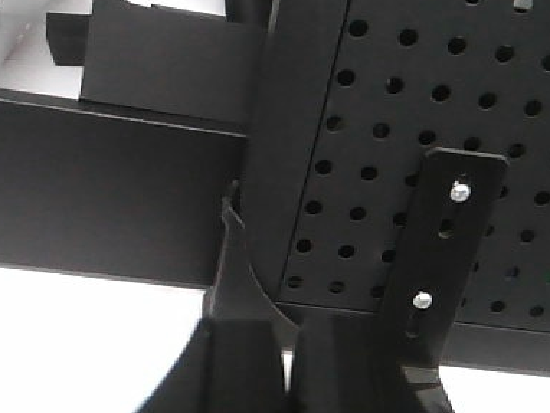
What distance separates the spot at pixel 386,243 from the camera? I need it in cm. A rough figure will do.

26 cm

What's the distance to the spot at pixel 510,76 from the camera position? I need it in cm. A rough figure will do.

23 cm

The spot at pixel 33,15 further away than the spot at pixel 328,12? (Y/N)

Y

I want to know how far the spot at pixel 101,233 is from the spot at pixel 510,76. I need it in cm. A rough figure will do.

17 cm

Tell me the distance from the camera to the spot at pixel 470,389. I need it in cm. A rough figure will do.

28 cm

